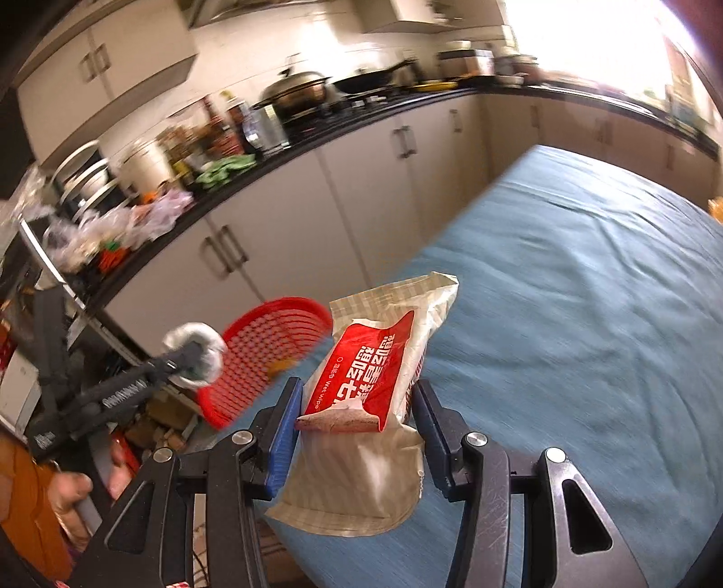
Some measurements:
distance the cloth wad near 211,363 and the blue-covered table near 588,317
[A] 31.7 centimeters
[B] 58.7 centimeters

[A] 31.7 centimeters

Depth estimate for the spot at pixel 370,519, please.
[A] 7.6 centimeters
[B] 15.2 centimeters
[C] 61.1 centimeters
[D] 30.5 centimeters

[A] 7.6 centimeters

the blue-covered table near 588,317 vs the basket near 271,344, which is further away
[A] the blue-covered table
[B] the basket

[B] the basket

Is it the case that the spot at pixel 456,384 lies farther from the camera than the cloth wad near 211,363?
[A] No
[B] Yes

[A] No

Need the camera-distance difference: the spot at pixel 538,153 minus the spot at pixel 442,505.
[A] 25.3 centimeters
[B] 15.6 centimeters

[A] 25.3 centimeters

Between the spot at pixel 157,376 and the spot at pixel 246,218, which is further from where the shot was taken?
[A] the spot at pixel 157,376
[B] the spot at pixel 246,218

[B] the spot at pixel 246,218

